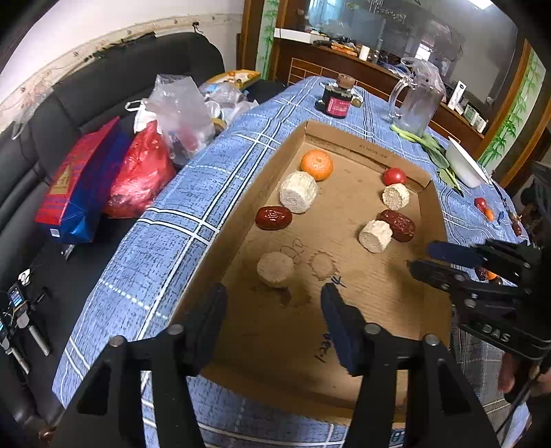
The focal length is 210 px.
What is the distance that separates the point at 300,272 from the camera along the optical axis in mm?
173

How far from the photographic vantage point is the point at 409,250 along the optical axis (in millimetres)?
204

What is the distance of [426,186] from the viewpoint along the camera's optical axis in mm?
249

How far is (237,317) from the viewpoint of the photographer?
14.8cm

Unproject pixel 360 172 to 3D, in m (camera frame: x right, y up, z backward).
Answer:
(0.117, 0.082, -0.265)

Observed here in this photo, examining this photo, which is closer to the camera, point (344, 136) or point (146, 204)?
point (344, 136)

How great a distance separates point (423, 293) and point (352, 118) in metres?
0.36

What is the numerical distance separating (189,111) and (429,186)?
643 mm

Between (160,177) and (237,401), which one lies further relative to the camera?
(160,177)

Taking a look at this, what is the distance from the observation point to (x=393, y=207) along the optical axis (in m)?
0.23

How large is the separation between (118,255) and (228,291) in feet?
0.35

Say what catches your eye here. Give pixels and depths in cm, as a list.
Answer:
- shallow cardboard tray (344, 212): 21.7 cm
- blue checked worktop (193, 192): 19.4 cm

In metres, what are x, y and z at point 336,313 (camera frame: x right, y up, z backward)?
(0.028, -0.036, -0.086)

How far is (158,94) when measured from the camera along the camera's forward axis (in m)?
0.45

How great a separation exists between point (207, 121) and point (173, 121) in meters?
0.14

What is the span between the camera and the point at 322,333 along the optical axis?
147mm

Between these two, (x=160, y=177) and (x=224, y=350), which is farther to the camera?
(x=160, y=177)

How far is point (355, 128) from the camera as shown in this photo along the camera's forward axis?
0.34 m
